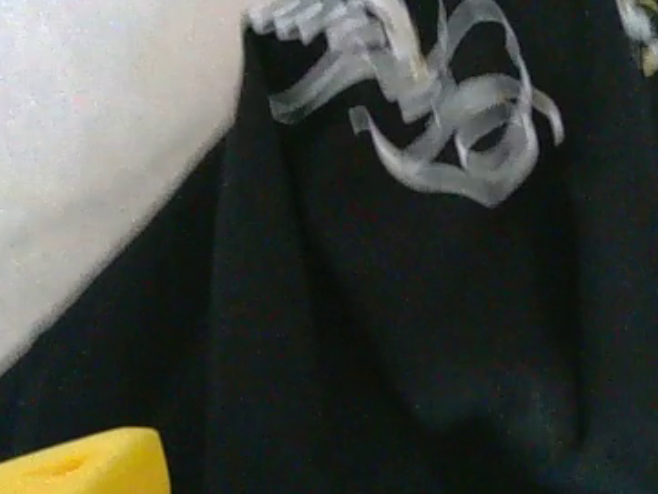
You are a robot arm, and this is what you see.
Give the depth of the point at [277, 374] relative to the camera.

I'd say 20.2cm.

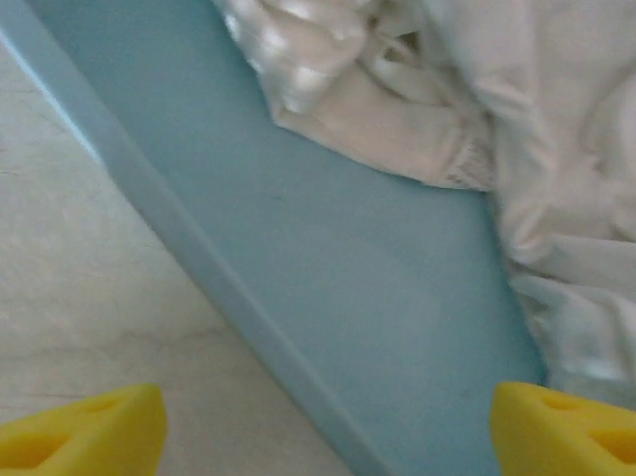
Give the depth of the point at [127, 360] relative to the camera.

I'd say 13.5cm.

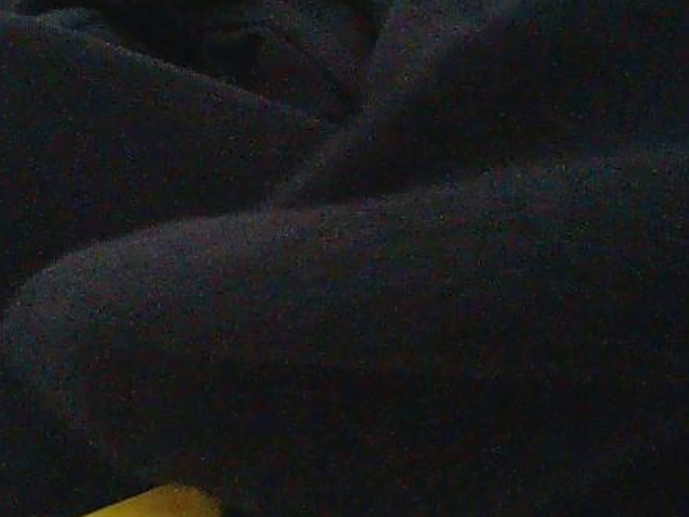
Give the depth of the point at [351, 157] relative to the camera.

I'd say 7.2cm.

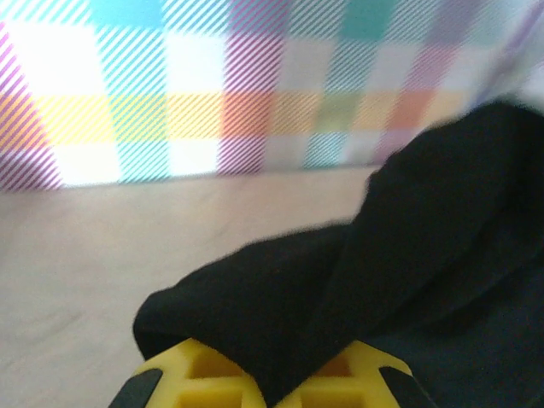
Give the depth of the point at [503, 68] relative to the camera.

I'd say 69.4cm.

